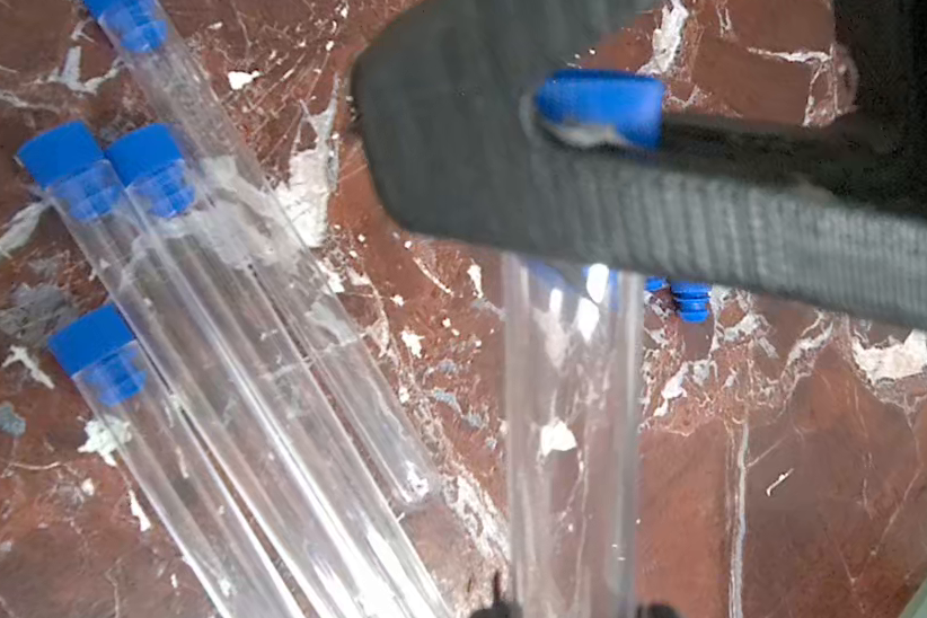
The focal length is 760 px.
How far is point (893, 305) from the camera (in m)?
0.064
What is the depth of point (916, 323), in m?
0.065
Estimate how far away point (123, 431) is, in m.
0.187
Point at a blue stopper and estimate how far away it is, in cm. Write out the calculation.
Location: (96, 346)
Endpoints: (79, 318), (122, 401)
Apparent size = sqrt((122 - 79)**2 + (401 - 318)**2) = 93 px
Actual size ~ 2.1 cm
Depth = focal length * actual size / apparent size = 760 * 2.1 / 93 = 17.2 cm
